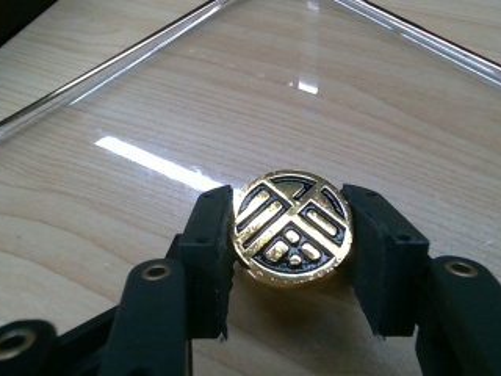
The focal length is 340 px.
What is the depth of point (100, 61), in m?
0.17
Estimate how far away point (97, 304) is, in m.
0.11
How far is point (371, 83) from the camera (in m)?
0.15
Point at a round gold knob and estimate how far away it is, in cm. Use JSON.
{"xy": [291, 232], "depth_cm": 8.6}
